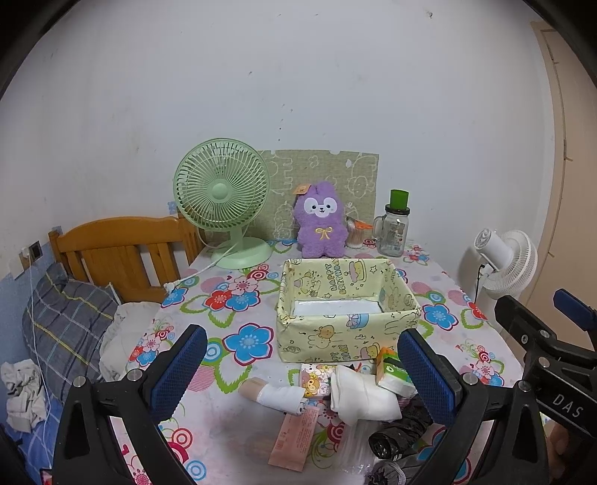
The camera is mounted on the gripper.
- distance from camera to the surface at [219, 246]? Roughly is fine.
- The surface at [219, 246] has a depth from the camera of 66 cm.
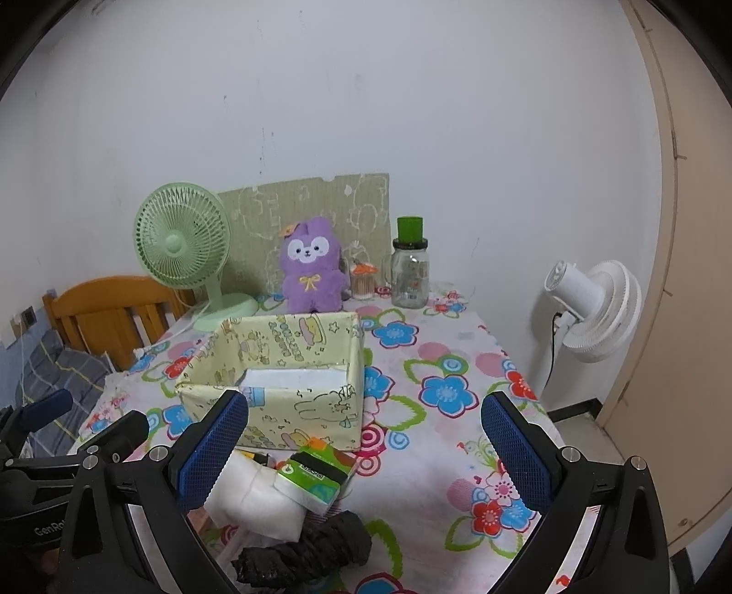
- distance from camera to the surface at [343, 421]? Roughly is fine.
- The surface at [343, 421] has a depth from the camera of 26 cm.
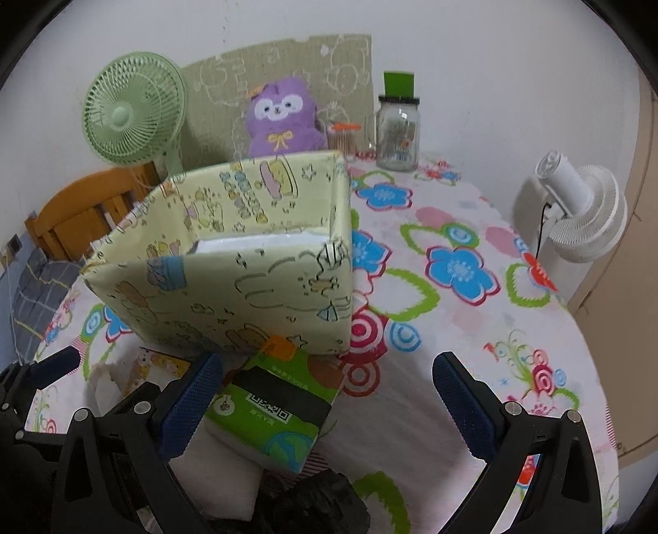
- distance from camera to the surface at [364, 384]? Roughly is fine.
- The surface at [364, 384] has a depth from the camera of 16 cm.
